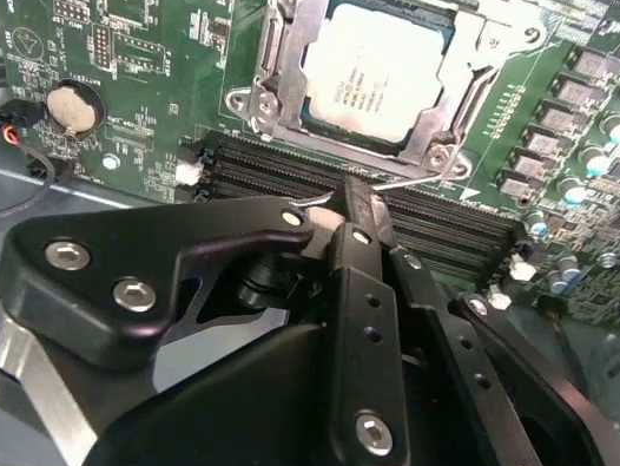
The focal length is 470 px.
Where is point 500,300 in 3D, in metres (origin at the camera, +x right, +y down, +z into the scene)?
(0.088, 0.031, 0.212)

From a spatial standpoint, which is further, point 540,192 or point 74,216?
point 540,192

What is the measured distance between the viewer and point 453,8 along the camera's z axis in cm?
15.1

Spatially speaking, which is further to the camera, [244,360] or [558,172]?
[558,172]

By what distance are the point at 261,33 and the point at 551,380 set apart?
0.475ft

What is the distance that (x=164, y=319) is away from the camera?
0.232ft

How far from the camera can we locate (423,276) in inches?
4.66

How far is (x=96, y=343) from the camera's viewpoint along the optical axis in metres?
0.067

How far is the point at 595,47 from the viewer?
0.512ft

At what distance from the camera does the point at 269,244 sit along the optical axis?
103 millimetres

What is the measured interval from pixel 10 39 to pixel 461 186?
0.194m

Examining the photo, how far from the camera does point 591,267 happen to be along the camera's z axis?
21.5cm

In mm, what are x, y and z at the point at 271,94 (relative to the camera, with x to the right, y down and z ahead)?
(-15, -53, 179)

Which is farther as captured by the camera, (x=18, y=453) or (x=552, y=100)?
(x=552, y=100)

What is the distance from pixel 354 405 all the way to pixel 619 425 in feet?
0.577

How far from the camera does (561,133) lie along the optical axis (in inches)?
6.92

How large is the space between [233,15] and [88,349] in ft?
0.454

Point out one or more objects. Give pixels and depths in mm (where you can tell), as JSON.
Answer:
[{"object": "thin wire lever", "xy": [321, 198]}, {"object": "coin battery", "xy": [73, 106], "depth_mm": 195}, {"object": "green motherboard", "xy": [127, 21], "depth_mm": 175}, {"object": "cpu", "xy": [381, 73], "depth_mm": 165}]
